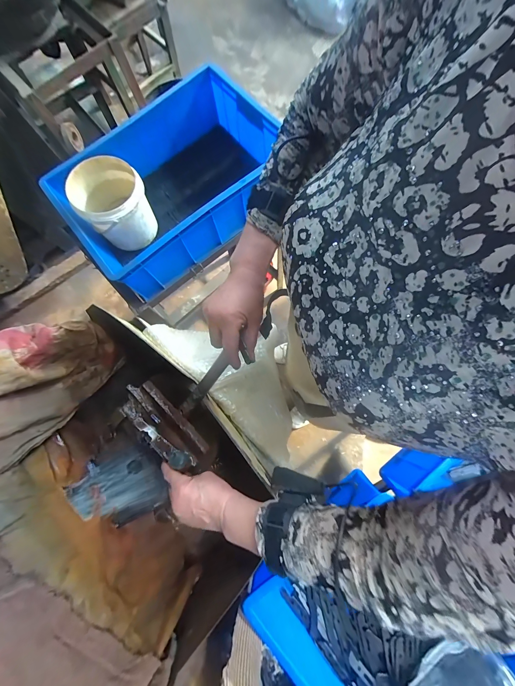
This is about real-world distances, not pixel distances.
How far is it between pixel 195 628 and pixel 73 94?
2.185m

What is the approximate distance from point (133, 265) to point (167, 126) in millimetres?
462

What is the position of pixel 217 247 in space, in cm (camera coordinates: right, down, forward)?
(-10.6, -25.6, 70.5)

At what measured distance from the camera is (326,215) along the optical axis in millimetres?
211

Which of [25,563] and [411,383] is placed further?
[25,563]

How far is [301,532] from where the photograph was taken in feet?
0.913

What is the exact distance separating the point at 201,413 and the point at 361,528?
0.341 meters

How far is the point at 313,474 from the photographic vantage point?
117.8 centimetres

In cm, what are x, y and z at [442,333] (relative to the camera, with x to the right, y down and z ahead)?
(10.8, -0.5, 15.5)

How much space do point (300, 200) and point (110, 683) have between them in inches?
19.98

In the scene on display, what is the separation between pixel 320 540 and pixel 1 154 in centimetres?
142.0

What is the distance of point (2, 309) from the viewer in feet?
4.420

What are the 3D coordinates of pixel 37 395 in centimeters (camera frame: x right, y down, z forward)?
(-38.3, 9.0, 46.0)

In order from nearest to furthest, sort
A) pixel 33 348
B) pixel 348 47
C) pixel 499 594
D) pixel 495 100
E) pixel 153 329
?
pixel 495 100 < pixel 499 594 < pixel 348 47 < pixel 33 348 < pixel 153 329

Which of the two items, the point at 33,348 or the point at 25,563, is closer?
the point at 25,563

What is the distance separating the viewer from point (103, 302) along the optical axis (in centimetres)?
140.3

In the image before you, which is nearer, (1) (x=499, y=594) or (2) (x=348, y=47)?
(1) (x=499, y=594)

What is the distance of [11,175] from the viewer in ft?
3.191

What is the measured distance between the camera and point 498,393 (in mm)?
140

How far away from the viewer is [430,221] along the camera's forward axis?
15.4 cm

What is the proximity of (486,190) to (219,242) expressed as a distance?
2.083ft

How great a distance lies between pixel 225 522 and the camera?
348 mm

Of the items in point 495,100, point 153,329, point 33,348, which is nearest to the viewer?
point 495,100
